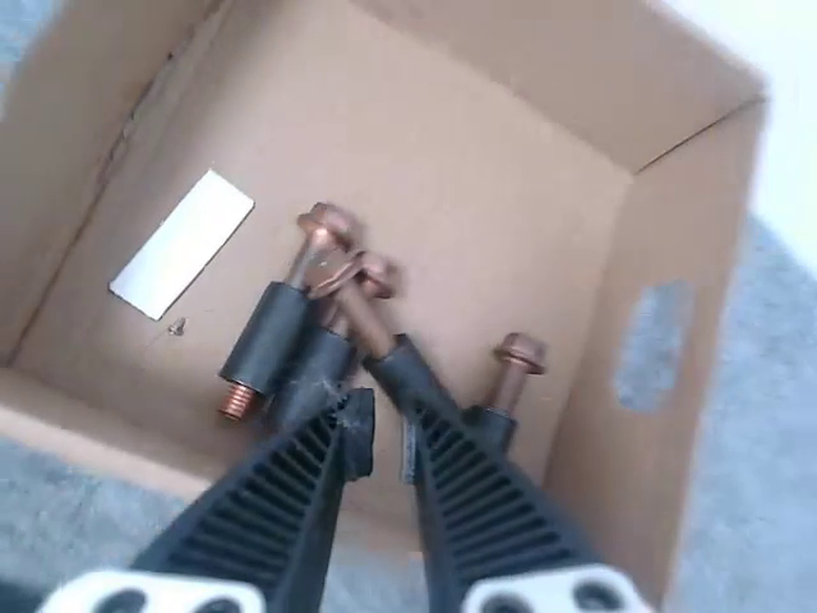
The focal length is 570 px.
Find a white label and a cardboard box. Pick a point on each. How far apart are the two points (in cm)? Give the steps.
White label: at (183, 244), depth ≈ 18.6 cm
Cardboard box: at (664, 179), depth ≈ 24.0 cm
Gap across the image ≈ 18.1 cm
Depth gap = 24.0 − 18.6 = 5.4 cm
Straight-line distance = √(gap across the image² + depth gap²) = √(18.1² + 5.4²) = 18.9 cm
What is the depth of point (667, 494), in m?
0.17
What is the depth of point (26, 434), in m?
0.11
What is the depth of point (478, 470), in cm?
10.1
